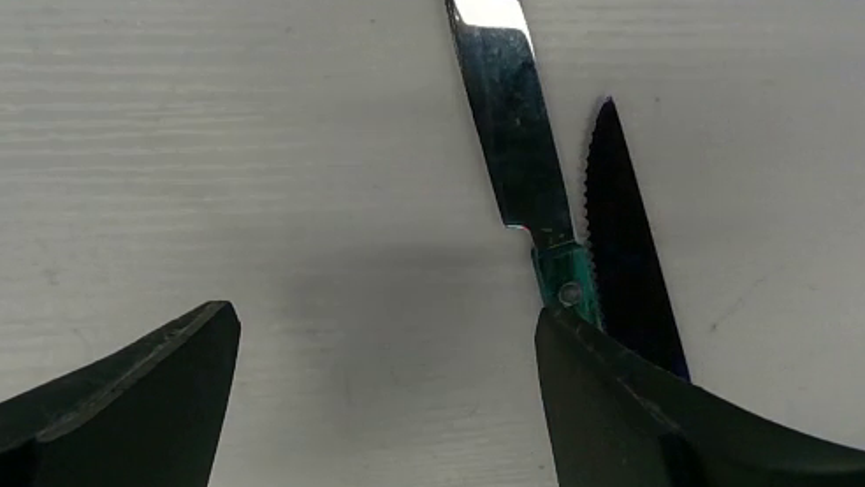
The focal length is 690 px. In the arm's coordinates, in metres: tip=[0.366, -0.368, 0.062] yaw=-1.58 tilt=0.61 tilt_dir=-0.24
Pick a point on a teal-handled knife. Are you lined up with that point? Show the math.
Teal-handled knife: pixel (487, 55)
Going straight down, the gripper lands at: (372, 273)
Gap right in the image ≈ 0.027 m
Gap up in the image ≈ 0.055 m
Image right, in the arm's axes = (cos(yaw), sin(yaw)) = (cos(-1.58), sin(-1.58)) = (-0.009, -1.000)
Image up, in the arm's axes = (-sin(yaw), cos(yaw)) = (1.000, -0.009)
Move = gap right × image right + gap up × image up = 0.027 × (-0.009, -1.000) + 0.055 × (1.000, -0.009) = (0.055, -0.027) m
New position = tip + move = (0.366, -0.368) + (0.055, -0.027) = (0.421, -0.395) m
Distance to move = √(0.055² + (-0.027)²) = 0.061 m
Lined up (within 0.02 m)? 0.061 ≥ 0.02, so no
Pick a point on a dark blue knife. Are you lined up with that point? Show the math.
Dark blue knife: pixel (628, 231)
Going straight down, the gripper lands at: (372, 273)
Gap right in the image ≈ 0.066 m
Gap up in the image ≈ 0.011 m
Image right, in the arm's axes = (cos(yaw), sin(yaw)) = (cos(-1.58), sin(-1.58)) = (-0.009, -1.000)
Image up, in the arm's axes = (-sin(yaw), cos(yaw)) = (1.000, -0.009)
Move = gap right × image right + gap up × image up = 0.066 × (-0.009, -1.000) + 0.011 × (1.000, -0.009) = (0.010, -0.066) m
New position = tip + move = (0.366, -0.368) + (0.010, -0.066) = (0.376, -0.434) m
Distance to move = √(0.010² + (-0.066)²) = 0.067 m
Lined up (within 0.02 m)? 0.067 ≥ 0.02, so no
